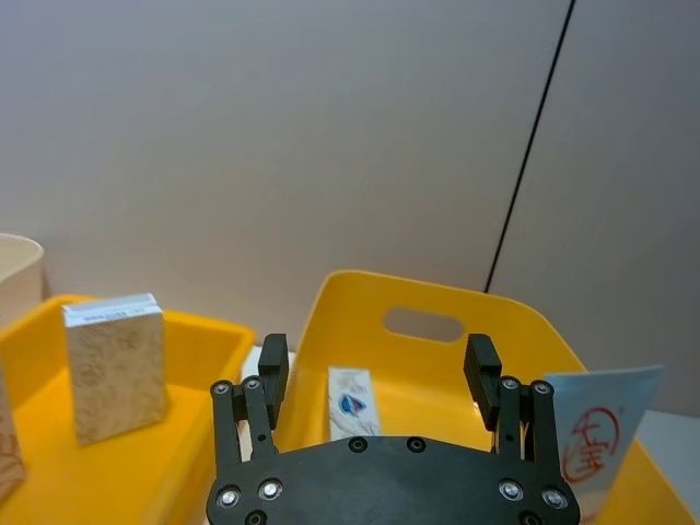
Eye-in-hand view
* **excess range of the surface at column 36, row 290 relative to the surface at column 453, row 36:** 5.6 cm
* **greater camera distance (the surface at column 607, row 77, the surface at column 72, row 225):** the surface at column 72, row 225
* **the surface at column 534, row 36 distance to camera:** 35.6 cm
* **nearest to cam (the surface at column 629, row 483|the surface at column 360, row 470):** the surface at column 360, row 470
